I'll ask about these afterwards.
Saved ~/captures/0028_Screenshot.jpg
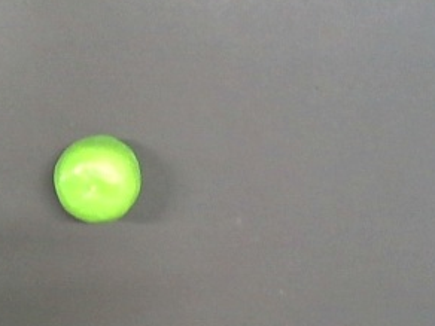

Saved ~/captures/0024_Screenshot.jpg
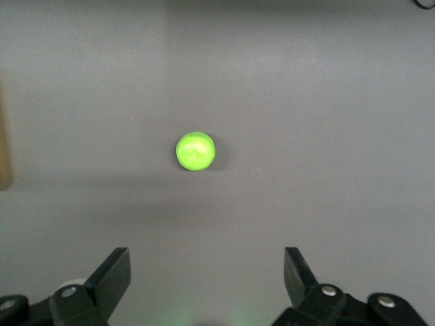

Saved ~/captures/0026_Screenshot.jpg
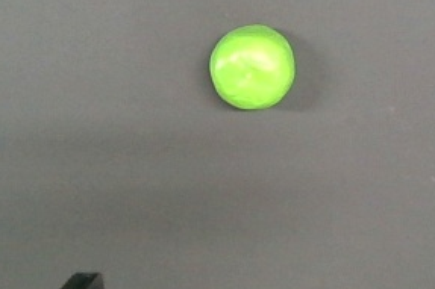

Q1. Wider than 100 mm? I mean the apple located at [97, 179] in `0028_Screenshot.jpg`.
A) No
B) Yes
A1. A) No

